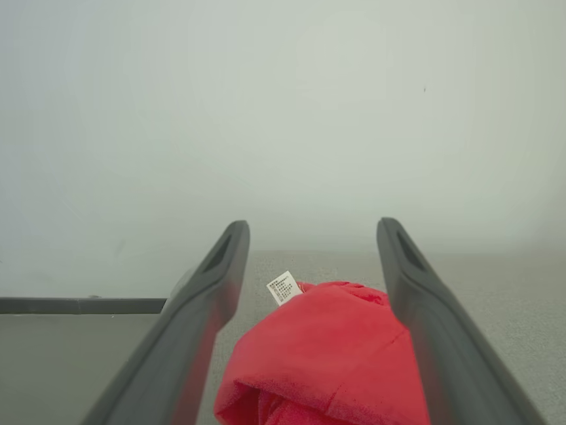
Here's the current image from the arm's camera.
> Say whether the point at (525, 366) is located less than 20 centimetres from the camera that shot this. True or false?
false
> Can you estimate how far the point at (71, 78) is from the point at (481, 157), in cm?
82.5
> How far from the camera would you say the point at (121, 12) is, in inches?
22.5
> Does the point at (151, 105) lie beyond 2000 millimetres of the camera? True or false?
false
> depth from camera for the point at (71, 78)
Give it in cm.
60.6
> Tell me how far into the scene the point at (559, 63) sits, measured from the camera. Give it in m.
0.630
